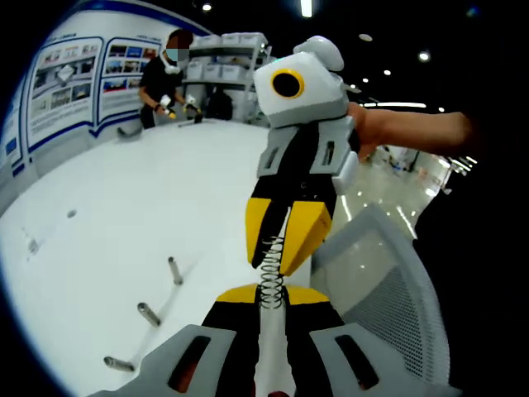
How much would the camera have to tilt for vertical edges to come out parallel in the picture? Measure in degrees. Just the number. 31
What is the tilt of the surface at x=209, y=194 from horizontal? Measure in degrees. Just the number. 0
